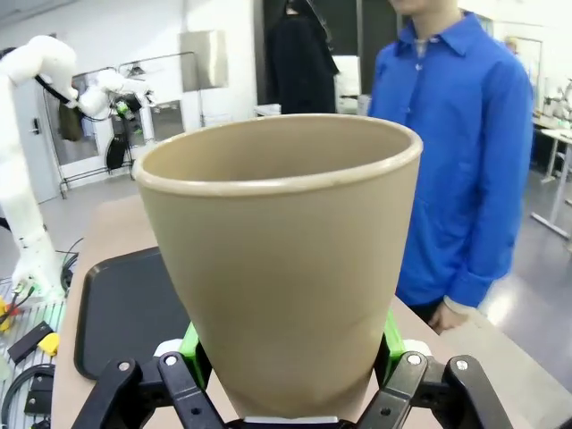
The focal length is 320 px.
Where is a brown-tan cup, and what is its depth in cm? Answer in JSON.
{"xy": [279, 214], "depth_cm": 5.8}
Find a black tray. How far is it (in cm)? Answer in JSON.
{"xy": [131, 310], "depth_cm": 52.7}
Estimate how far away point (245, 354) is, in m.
0.084
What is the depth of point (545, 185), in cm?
315.1
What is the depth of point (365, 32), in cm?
426.7
